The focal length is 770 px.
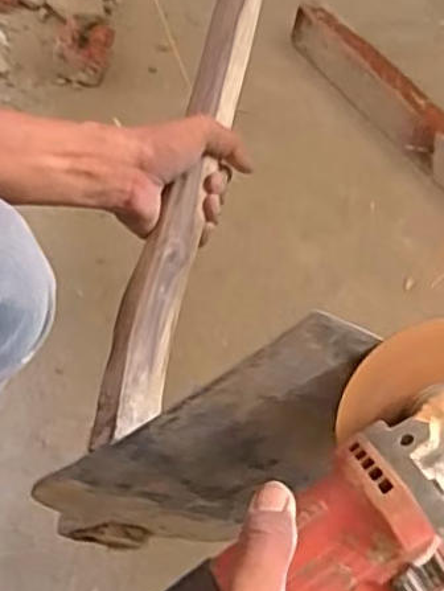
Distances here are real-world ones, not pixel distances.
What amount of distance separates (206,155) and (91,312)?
220 millimetres

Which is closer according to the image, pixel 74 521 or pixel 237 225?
pixel 74 521

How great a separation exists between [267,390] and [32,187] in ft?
0.76

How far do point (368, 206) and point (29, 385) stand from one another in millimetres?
393

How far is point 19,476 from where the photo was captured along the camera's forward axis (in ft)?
2.09

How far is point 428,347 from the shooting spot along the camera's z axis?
0.35m

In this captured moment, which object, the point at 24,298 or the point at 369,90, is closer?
the point at 24,298

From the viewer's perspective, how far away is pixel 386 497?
0.984 feet

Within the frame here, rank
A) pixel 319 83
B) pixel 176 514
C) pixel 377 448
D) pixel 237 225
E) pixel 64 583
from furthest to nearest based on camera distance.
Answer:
1. pixel 319 83
2. pixel 237 225
3. pixel 64 583
4. pixel 176 514
5. pixel 377 448

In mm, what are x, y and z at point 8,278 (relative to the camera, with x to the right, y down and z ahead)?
(-115, -9, 418)

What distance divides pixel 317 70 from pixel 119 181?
48.8 centimetres

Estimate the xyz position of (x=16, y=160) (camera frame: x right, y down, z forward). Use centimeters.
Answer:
(-13.0, -8.6, 49.3)

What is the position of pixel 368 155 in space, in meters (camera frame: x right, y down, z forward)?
(0.165, -0.158, 0.857)

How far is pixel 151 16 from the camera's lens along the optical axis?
3.189 feet

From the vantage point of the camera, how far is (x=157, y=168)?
21.25 inches

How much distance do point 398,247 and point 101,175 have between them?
371 mm

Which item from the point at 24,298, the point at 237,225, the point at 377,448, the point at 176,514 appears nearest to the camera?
the point at 377,448

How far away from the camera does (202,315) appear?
730mm

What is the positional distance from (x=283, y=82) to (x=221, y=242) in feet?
0.80

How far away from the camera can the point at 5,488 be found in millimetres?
630

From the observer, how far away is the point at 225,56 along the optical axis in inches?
23.72

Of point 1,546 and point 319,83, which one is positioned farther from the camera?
point 319,83

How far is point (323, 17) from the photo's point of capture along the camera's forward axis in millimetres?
914
